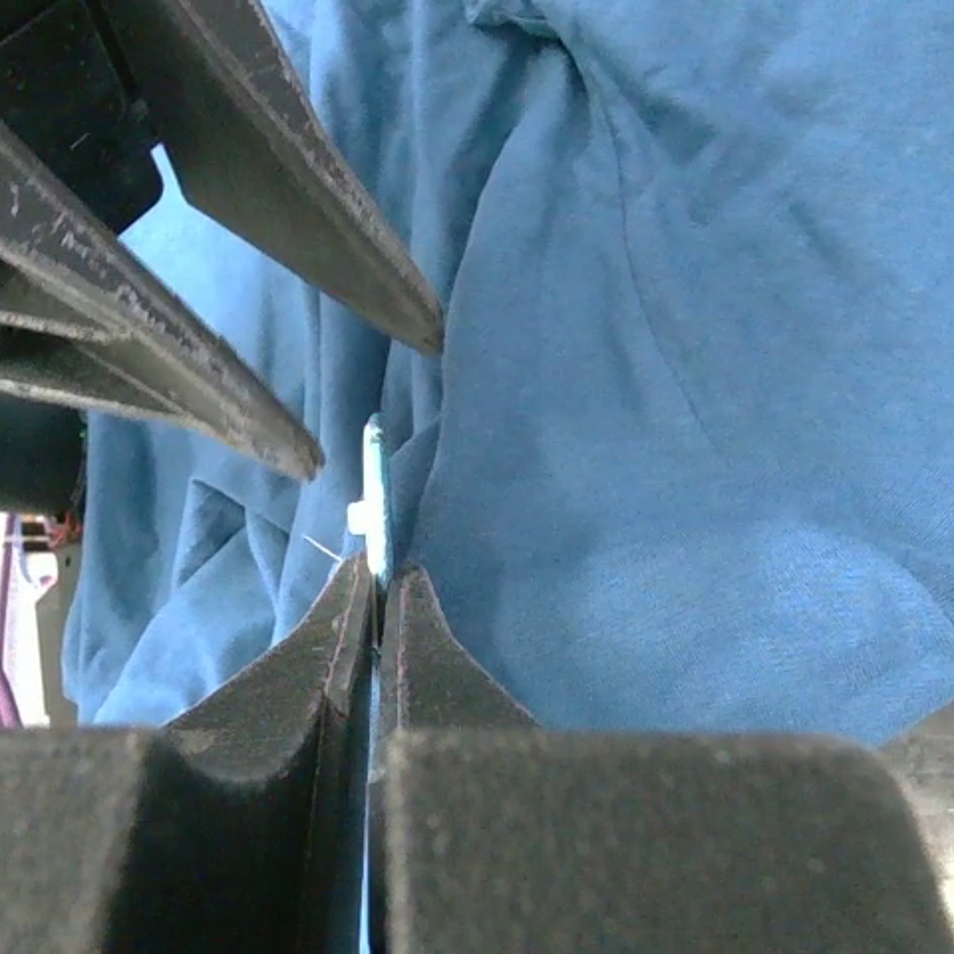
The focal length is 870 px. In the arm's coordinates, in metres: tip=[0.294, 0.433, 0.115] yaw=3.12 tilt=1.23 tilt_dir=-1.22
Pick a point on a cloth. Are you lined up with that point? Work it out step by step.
Cloth: pixel (825, 239)
Where the gripper would land if lowered vertically: (667, 602)
Error right in the image ≈ 0.047 m
Error up in the image ≈ 0.080 m
Image right, in the arm's axes = (cos(yaw), sin(yaw)) = (cos(3.12), sin(3.12)) = (-1.000, 0.022)
Image up, in the arm's axes = (-sin(yaw), cos(yaw)) = (-0.022, -1.000)
Move = error right · image right + error up · image up = 0.047 · (-1.000, 0.022) + 0.080 · (-0.022, -1.000) = (-0.049, -0.079) m
Target = tip + move = (0.294, 0.433) + (-0.049, -0.079) = (0.245, 0.354) m
Distance to move = √((-0.049)² + (-0.079)²) = 0.093 m
Lined up (within 0.02 m)? 0.093 ≥ 0.02, so no
